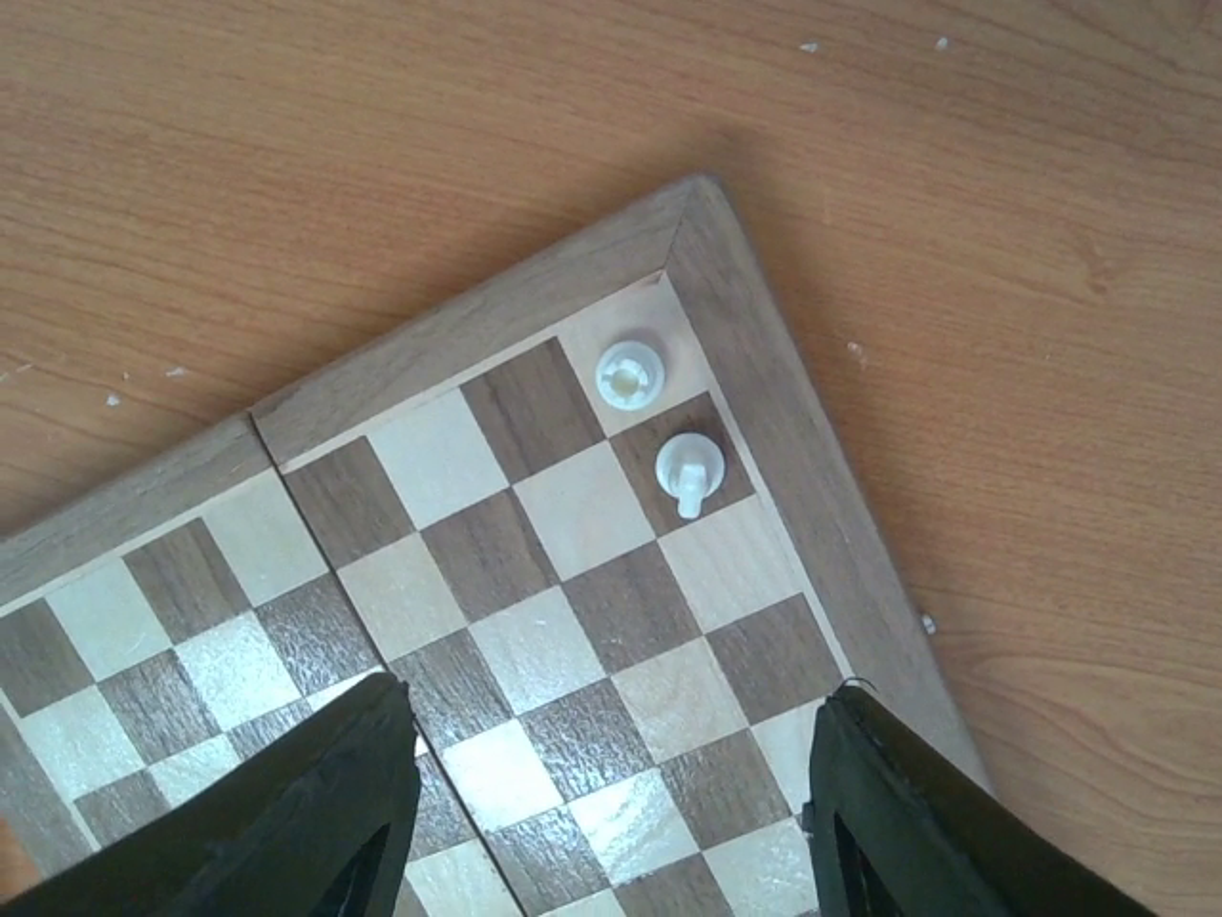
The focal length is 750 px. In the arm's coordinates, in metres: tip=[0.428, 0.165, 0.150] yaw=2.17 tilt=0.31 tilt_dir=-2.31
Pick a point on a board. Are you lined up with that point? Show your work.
Board: pixel (440, 514)
Going straight down, the gripper lands at: (653, 522)
Offset right in the picture ≈ -0.059 m
Offset up in the picture ≈ 0.000 m
Picture right, in the arm's axes = (cos(yaw), sin(yaw)) = (cos(2.17), sin(2.17)) = (-0.564, 0.826)
Picture up, in the arm's axes = (-sin(yaw), cos(yaw)) = (-0.826, -0.564)
Move = offset right × picture right + offset up × picture up = -0.059 × (-0.564, 0.826) + 0.000 × (-0.826, -0.564) = (0.033, -0.049) m
New position = tip + move = (0.428, 0.165) + (0.033, -0.049) = (0.461, 0.116) m
Length of the move = √(0.033² + (-0.049)²) = 0.059 m
Lined up (within 0.02 m)? 0.059 ≥ 0.02, so no
